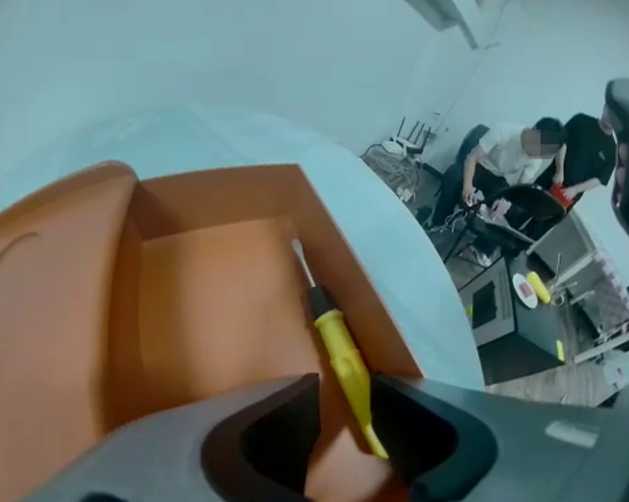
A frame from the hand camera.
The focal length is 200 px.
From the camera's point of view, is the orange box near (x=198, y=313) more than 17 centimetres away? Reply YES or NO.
NO.
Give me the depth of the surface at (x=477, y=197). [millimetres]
Around 1168 millimetres.
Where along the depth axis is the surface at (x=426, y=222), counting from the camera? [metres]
Around 1.526 metres.
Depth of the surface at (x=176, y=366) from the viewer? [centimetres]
Around 10.4 centimetres.
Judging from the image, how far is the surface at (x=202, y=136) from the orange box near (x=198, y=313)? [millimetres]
Around 327 millimetres.
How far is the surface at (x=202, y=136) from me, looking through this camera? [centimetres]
Around 31.9 centimetres.
